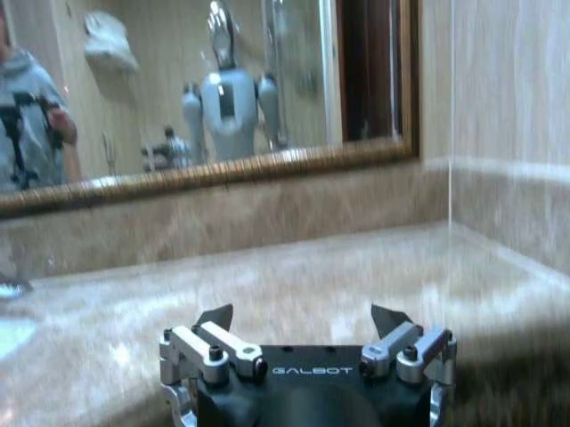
> Estimate the true distance between the spot at pixel (x=501, y=188) and the spot at pixel (x=460, y=173).
12.3 cm
> How much distance lies between the spot at pixel (x=493, y=220) and the spot at pixel (x=66, y=281), point to point?
98.5 cm
> I'd like to know the distance between the spot at pixel (x=229, y=269) and the spot at pixel (x=425, y=77).
58.5 cm
